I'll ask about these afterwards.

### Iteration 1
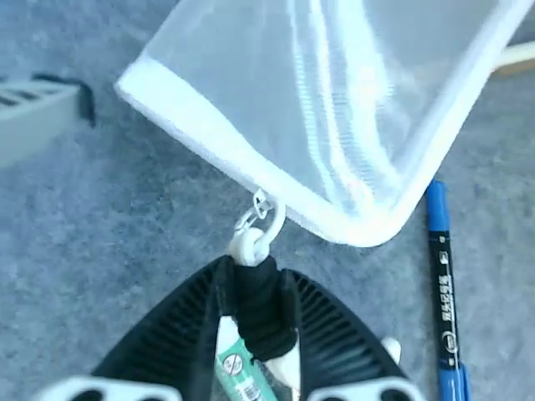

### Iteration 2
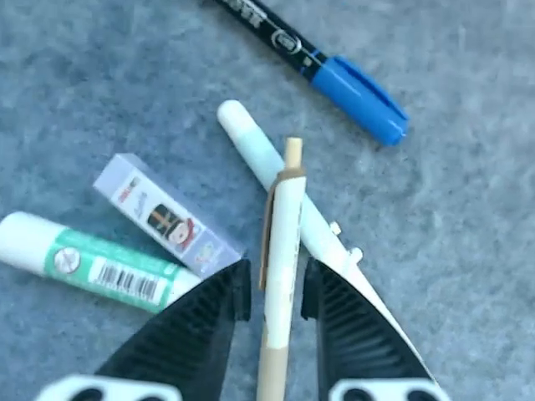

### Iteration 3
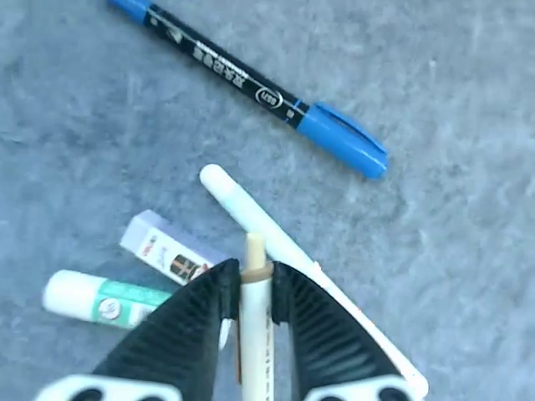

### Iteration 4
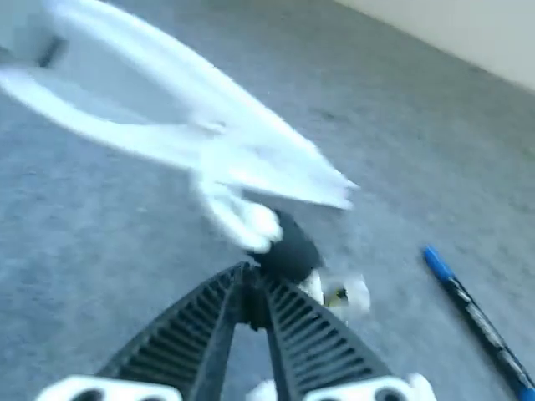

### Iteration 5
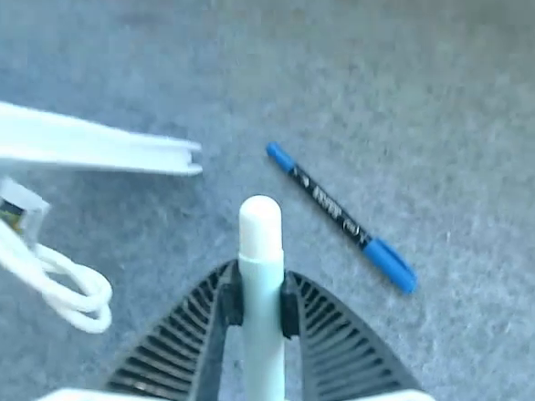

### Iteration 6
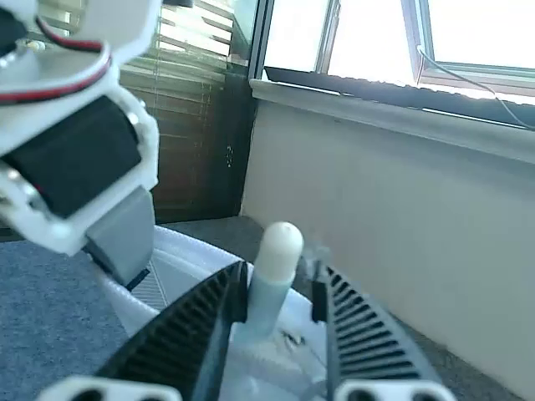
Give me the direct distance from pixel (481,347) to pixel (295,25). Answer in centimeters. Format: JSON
{"value_cm": 59}
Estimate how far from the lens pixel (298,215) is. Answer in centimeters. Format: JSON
{"value_cm": 66}
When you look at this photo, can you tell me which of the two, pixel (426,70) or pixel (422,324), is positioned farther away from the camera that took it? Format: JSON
{"value": "pixel (426,70)"}
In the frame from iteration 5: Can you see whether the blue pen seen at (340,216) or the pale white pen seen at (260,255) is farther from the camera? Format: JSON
{"value": "blue pen"}
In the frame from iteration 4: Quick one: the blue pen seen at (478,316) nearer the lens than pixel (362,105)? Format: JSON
{"value": true}
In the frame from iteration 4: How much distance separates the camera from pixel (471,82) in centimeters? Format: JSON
{"value_cm": 40}
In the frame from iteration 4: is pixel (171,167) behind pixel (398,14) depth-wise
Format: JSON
{"value": false}
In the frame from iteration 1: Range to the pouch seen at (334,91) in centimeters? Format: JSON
{"value_cm": 18}
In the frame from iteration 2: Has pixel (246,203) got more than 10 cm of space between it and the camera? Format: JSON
{"value": true}
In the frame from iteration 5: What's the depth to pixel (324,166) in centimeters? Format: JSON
{"value_cm": 30}
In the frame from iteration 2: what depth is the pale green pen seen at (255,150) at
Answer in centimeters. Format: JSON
{"value_cm": 14}
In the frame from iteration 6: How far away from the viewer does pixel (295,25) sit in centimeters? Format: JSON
{"value_cm": 69}
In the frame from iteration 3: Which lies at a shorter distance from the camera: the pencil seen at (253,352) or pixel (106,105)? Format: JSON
{"value": "pencil seen at (253,352)"}
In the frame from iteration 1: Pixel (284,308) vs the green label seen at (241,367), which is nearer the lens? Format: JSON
{"value": "pixel (284,308)"}
